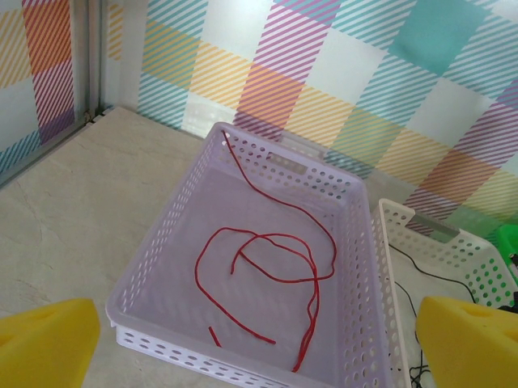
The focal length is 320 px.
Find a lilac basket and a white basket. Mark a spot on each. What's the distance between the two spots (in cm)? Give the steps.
Lilac basket: at (160, 314), depth ≈ 33.4 cm
White basket: at (466, 259), depth ≈ 51.7 cm
Offset in the image plane ≈ 44.8 cm
Depth offset = 51.7 - 33.4 = 18.3 cm
Total distance = √(offset in the image plane² + depth offset²) = √(44.8² + 18.3²) = 48.4 cm
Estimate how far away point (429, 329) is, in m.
0.09
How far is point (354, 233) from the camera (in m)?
0.46
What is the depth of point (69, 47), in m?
0.49
